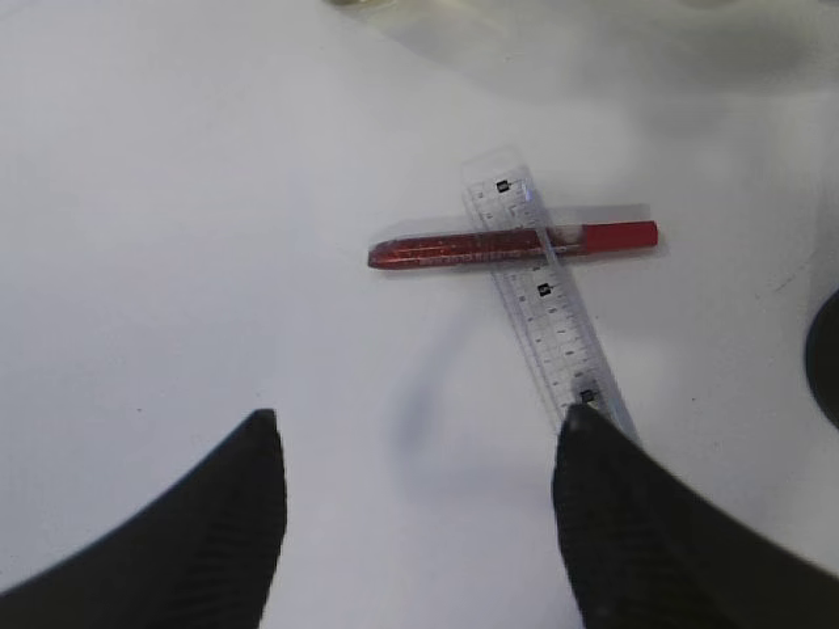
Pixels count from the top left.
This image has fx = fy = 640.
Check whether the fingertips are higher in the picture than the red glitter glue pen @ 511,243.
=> No.
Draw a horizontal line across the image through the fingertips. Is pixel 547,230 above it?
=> Yes.
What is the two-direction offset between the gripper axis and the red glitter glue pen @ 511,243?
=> Shift 4.7 centimetres to the right and 2.7 centimetres down.
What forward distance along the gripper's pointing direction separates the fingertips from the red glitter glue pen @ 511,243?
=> I'd say 17.0 centimetres.
